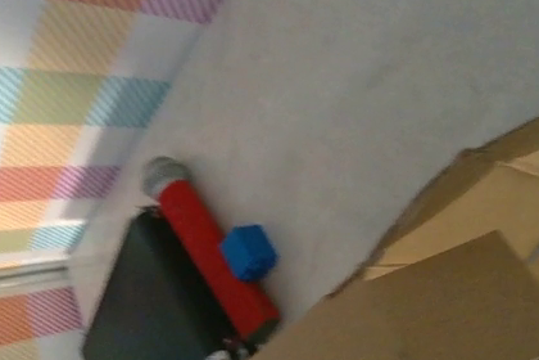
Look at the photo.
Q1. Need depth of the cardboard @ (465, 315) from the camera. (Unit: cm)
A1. 15.9

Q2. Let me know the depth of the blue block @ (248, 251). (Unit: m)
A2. 0.451

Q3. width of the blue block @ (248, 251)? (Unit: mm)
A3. 42

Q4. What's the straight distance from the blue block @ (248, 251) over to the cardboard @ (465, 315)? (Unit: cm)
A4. 29.5

